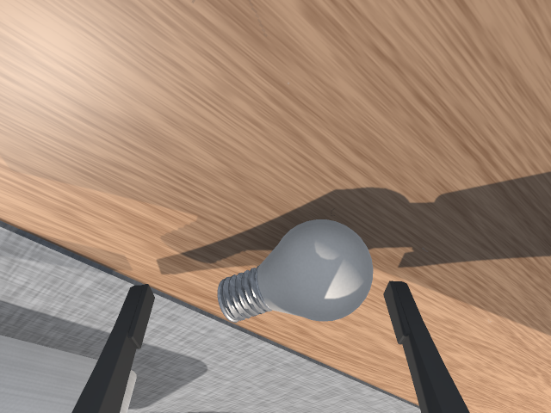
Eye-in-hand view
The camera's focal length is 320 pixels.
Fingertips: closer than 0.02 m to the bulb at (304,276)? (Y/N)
N
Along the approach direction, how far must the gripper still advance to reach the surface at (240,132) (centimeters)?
That'd be 1.3 cm.
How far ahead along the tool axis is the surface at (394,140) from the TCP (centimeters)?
Looks like 1.4 cm.
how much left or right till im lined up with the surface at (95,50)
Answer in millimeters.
Roughly 41 mm left for the surface at (95,50).
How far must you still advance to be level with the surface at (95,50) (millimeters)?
13 mm forward.
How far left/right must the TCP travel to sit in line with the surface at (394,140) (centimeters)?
Estimate: 3.9 cm right.
